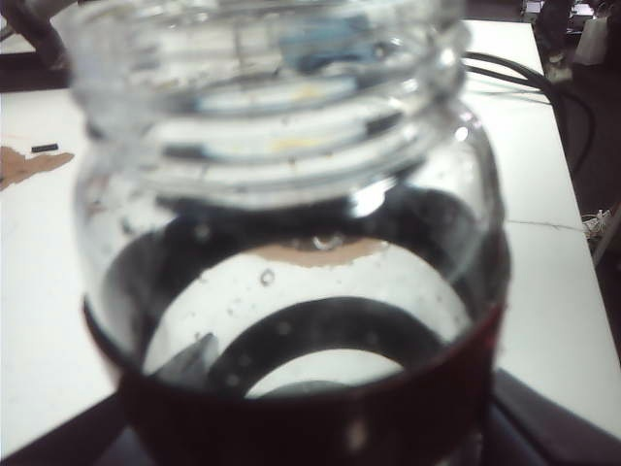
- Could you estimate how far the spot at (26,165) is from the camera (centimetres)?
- 28.3 centimeters
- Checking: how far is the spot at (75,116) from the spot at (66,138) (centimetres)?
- 3.5 centimeters
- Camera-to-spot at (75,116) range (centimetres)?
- 33.7 centimeters
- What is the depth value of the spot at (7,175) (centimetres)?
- 27.5 centimeters
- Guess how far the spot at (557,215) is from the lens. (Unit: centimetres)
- 25.5 centimeters
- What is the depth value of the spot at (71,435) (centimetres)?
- 6.3 centimeters
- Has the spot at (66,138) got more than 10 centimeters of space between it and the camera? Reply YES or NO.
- YES
